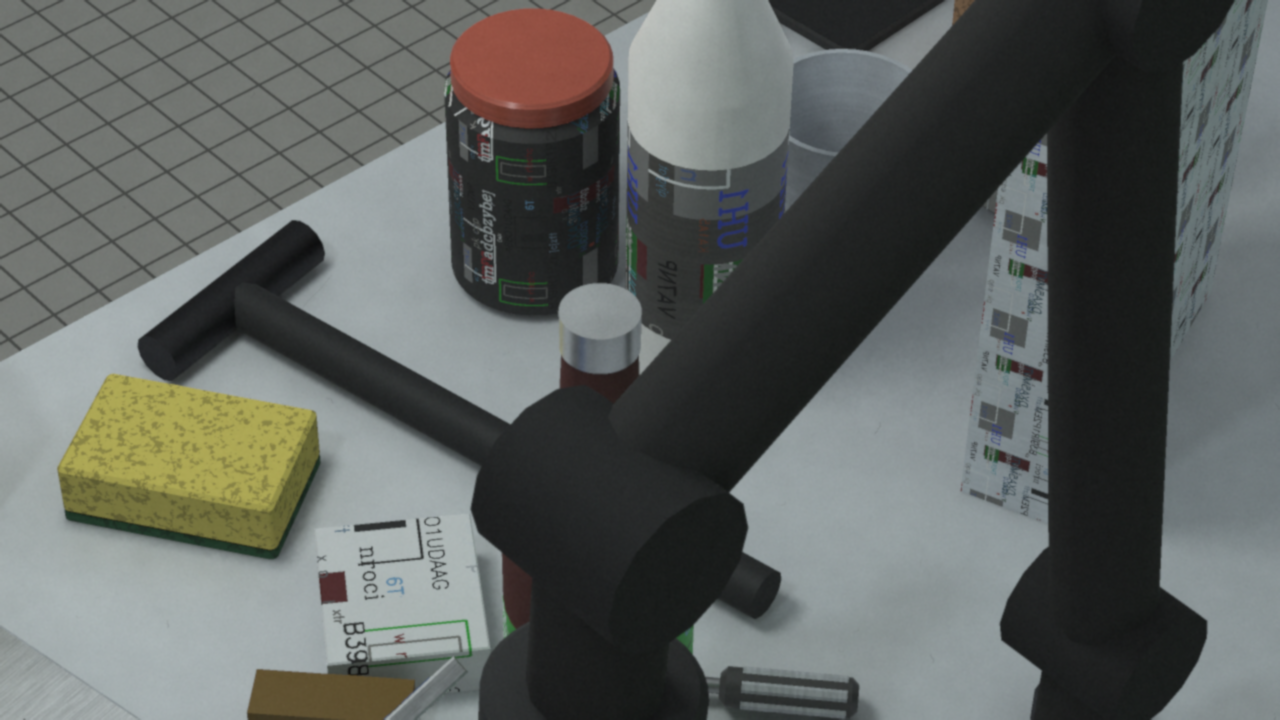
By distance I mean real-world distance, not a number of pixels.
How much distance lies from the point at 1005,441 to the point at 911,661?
117 millimetres

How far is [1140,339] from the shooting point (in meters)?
1.009

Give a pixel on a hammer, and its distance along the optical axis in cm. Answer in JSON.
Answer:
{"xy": [352, 366], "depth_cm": 145.7}

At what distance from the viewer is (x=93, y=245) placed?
8.552 ft

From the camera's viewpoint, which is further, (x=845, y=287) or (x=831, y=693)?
(x=831, y=693)

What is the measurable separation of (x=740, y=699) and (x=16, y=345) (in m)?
1.331

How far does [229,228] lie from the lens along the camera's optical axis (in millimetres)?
2625

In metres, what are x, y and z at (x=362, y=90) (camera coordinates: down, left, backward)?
(-0.250, 0.257, -2.768)

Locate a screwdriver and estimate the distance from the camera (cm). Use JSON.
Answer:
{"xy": [786, 692], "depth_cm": 131.8}

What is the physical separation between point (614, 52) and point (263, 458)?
0.393m

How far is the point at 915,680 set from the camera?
4.418 feet

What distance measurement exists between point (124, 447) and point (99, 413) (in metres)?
0.027

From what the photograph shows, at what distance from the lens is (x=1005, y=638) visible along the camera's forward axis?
3.869ft

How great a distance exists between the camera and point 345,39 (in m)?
2.824

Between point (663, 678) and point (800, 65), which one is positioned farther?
point (800, 65)

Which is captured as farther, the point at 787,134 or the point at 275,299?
the point at 275,299

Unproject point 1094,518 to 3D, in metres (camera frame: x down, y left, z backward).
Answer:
(0.058, -0.165, -1.084)

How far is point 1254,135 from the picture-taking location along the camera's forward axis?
1.632 m

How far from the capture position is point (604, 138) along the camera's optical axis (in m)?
1.455
